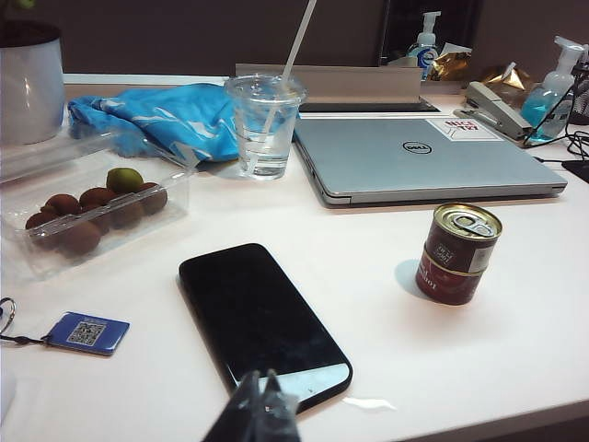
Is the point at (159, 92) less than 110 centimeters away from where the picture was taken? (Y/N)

Y

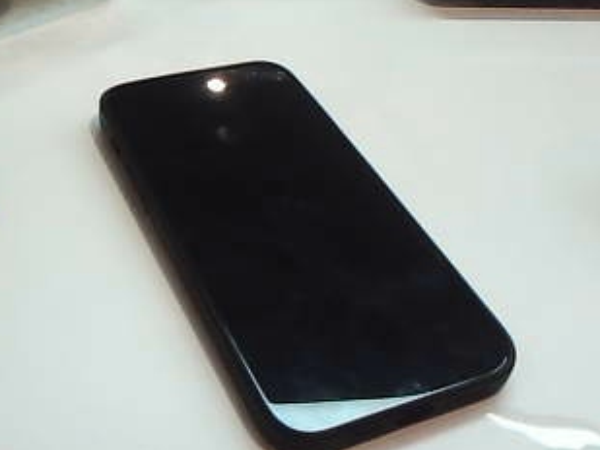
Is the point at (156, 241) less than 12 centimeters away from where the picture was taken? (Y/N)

N

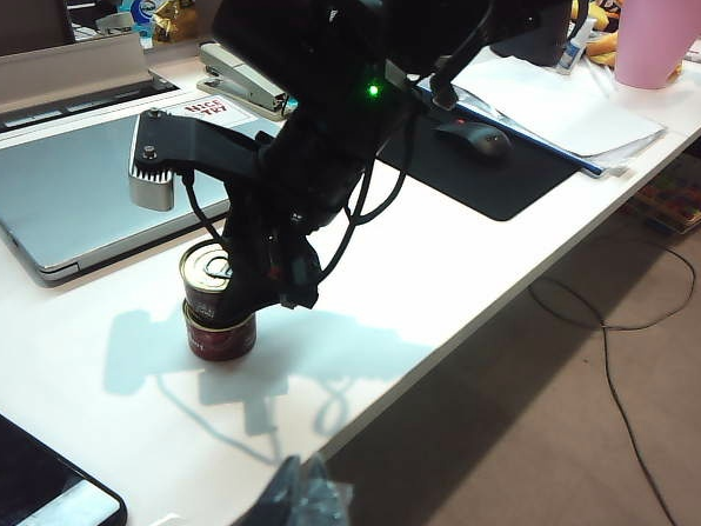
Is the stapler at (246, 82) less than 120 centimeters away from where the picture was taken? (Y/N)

Y

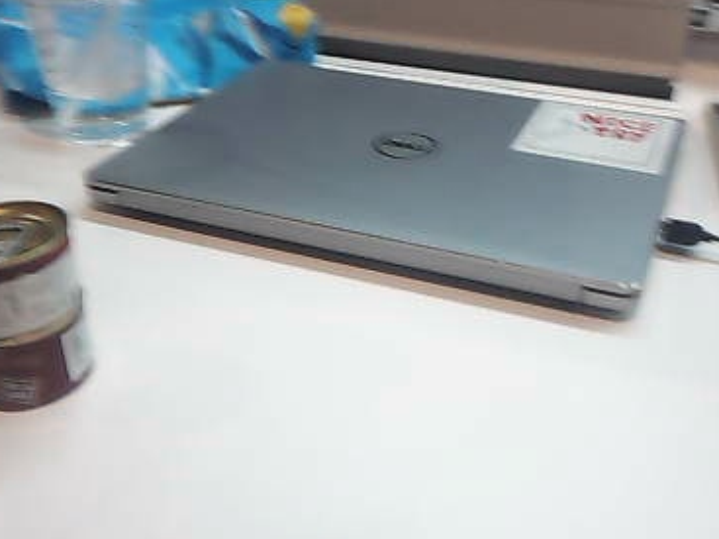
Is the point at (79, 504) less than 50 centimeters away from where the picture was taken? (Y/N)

Y

